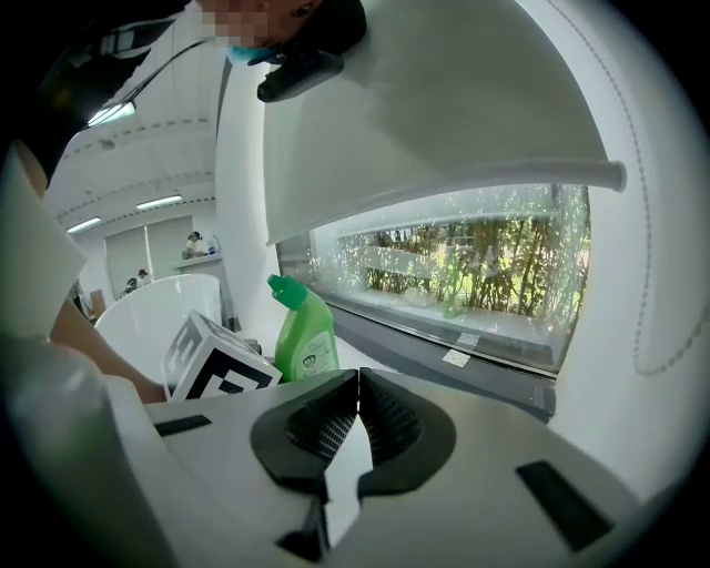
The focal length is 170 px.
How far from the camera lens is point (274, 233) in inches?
19.40

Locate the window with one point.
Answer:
(467, 261)

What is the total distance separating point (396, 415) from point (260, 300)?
0.696 m

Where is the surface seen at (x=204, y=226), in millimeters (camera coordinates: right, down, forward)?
(-3447, -1329, 2927)

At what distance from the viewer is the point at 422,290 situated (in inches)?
18.71

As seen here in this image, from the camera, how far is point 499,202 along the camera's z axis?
0.858ft

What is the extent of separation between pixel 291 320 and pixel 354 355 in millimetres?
263

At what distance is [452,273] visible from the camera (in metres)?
0.395

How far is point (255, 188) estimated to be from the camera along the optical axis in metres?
0.548

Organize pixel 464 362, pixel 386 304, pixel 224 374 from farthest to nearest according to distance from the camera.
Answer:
pixel 386 304, pixel 464 362, pixel 224 374

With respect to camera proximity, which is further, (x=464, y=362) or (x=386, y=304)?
(x=386, y=304)

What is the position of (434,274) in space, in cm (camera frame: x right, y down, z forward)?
(21.5, -2.9, 43.7)

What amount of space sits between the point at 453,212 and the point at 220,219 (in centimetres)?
75.8

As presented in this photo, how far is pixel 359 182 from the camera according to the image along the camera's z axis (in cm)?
18.2

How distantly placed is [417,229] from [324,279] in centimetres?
58.0

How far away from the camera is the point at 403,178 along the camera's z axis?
14.2 cm

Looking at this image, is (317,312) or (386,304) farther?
(386,304)

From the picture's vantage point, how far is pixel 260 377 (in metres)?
0.114
